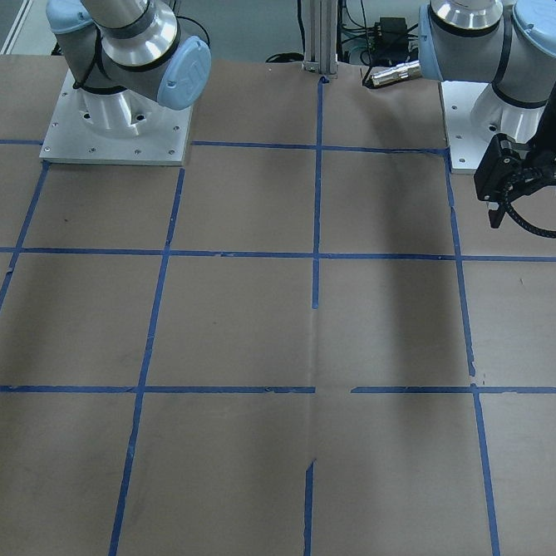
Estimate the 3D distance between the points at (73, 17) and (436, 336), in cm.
73.5
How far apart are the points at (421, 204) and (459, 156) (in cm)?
13.2
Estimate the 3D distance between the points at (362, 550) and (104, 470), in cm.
36.2
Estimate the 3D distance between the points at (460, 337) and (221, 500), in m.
0.42
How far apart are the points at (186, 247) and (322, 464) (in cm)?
43.1
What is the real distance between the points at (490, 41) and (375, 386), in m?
0.58
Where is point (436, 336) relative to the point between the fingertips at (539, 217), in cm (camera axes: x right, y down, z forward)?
-6.0, 13.7, 32.5
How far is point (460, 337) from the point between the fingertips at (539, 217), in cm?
35.8
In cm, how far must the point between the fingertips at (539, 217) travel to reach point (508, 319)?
37.4
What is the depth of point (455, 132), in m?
1.11
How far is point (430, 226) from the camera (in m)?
1.01
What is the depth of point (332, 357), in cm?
87.7
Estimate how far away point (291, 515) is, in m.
0.77
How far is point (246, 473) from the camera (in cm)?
79.2
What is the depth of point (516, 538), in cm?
76.3
